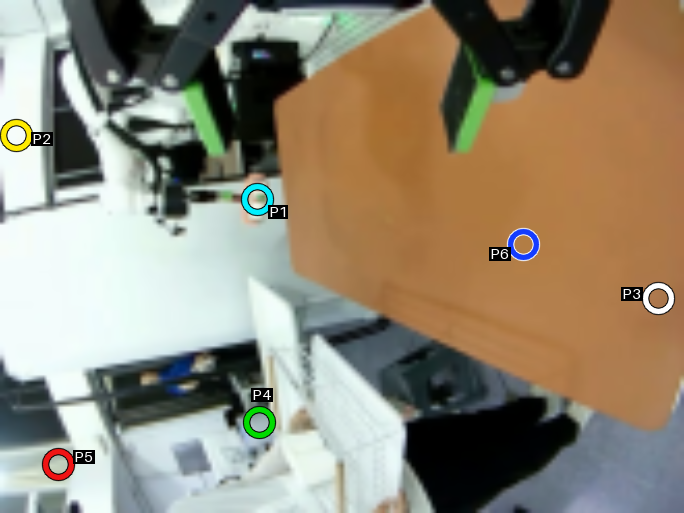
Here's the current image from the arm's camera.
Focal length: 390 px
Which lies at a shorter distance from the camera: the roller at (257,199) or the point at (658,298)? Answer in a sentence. Between the roller at (257,199) and the point at (658,298), the one more in the foreground is the point at (658,298).
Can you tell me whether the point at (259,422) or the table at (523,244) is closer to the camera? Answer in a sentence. Of the point at (259,422) and the table at (523,244), the shallower in depth is the table at (523,244).
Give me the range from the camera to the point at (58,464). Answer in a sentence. From the lens, the point at (58,464) is about 108 inches away.
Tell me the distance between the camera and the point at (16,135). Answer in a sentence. In this image, the depth of the point at (16,135) is roughly 106 inches.
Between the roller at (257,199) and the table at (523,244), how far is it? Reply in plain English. Straight-line distance, the table at (523,244) to the roller at (257,199): 28 inches.
